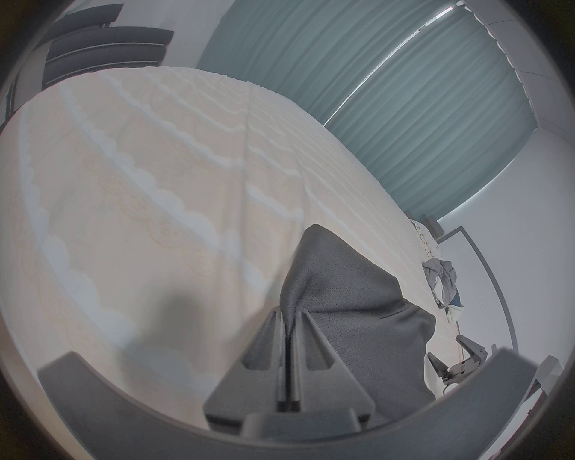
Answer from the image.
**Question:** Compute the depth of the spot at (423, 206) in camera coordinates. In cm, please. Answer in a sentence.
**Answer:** Relative to the camera, the spot at (423, 206) sits at a depth of 142.0 cm.

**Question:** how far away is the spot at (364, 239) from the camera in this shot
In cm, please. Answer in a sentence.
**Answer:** In this image, the depth of the spot at (364, 239) is roughly 25.9 cm.

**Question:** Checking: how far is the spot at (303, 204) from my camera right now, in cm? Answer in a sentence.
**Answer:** Along the camera's viewing axis, the spot at (303, 204) is 19.1 cm out.

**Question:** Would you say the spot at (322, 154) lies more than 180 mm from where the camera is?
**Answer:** yes

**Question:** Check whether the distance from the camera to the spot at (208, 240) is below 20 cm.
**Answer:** yes

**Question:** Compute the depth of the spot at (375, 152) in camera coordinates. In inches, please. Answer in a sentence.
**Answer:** The range from the camera to the spot at (375, 152) is 50.4 in.

